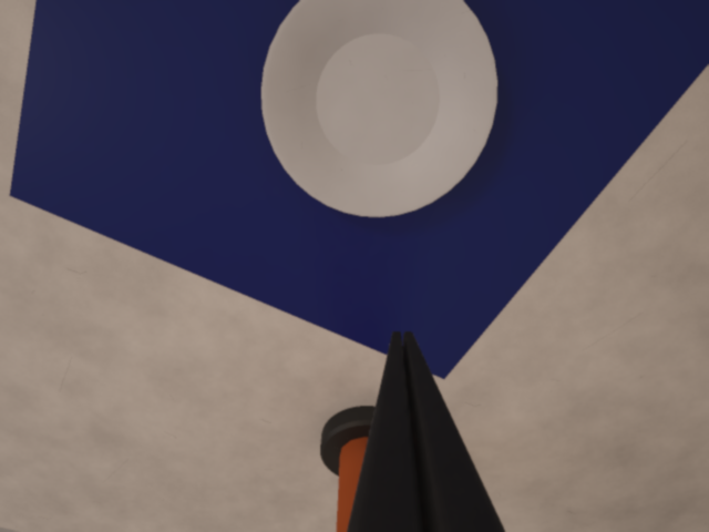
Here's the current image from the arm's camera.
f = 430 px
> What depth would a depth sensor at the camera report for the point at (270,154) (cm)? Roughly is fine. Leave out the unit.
29
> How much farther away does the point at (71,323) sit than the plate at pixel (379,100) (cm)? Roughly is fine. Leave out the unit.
9
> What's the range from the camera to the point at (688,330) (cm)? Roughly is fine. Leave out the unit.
36
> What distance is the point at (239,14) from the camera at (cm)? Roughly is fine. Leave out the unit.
25
